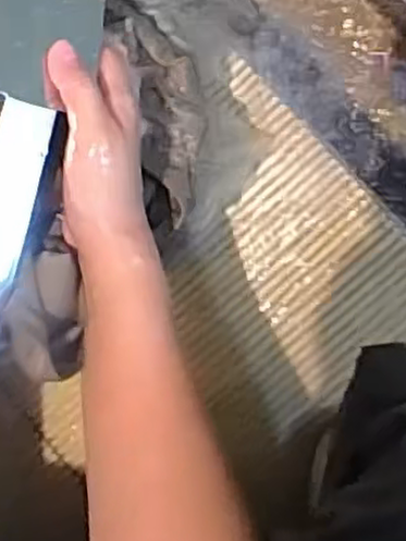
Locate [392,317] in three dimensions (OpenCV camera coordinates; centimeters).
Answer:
(15.2, 3.6, 65.8)

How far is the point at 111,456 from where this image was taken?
410mm

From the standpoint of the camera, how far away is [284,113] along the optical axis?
2.085 ft

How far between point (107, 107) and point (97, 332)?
0.12m

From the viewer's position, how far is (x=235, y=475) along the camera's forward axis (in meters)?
0.67

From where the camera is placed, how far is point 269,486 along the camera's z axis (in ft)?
2.19

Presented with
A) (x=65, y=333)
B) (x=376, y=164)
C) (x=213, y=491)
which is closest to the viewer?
(x=213, y=491)

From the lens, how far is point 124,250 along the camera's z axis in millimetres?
419

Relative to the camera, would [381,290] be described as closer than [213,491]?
No

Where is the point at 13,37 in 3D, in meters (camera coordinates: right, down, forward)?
(-0.103, -0.126, 0.407)

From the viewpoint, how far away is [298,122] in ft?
2.10

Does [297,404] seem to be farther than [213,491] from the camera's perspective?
Yes

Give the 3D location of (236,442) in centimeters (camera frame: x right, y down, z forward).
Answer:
(2.6, 13.8, 66.9)

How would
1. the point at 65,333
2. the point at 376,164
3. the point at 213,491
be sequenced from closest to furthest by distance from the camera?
the point at 213,491, the point at 65,333, the point at 376,164

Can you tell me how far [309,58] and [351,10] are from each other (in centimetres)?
5.0

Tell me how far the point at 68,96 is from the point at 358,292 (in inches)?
13.28

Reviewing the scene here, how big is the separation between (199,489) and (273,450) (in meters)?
0.27

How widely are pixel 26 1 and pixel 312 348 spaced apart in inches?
14.77

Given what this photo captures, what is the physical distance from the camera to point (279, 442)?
66.5 centimetres

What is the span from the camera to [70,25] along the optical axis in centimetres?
42.5

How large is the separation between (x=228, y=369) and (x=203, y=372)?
0.02 metres

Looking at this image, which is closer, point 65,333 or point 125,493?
point 125,493

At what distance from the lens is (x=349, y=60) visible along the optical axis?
0.63m
